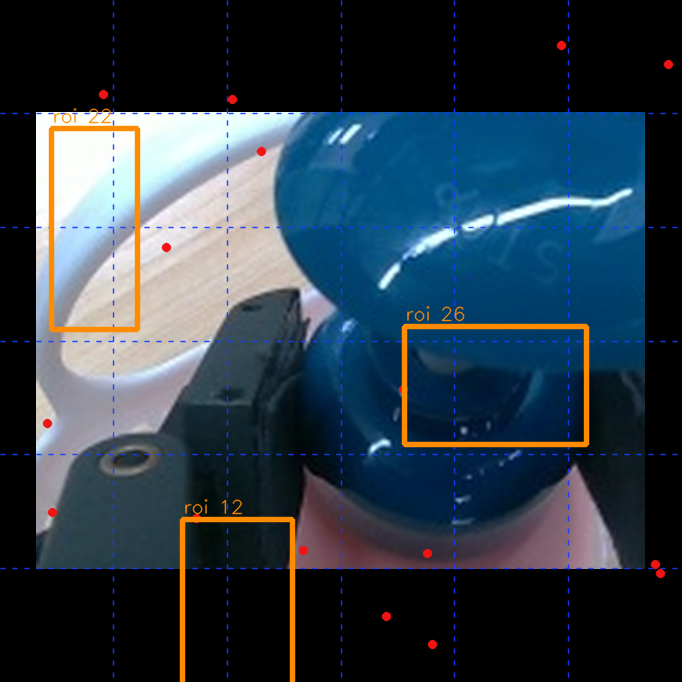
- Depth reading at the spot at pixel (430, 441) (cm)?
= 9
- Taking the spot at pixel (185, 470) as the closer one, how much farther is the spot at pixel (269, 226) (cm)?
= 19
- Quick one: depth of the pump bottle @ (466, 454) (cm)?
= 9
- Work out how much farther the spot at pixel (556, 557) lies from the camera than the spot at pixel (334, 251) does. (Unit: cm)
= 4
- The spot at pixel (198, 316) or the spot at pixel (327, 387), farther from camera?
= spot at pixel (198, 316)
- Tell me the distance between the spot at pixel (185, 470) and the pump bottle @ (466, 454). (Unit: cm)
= 3
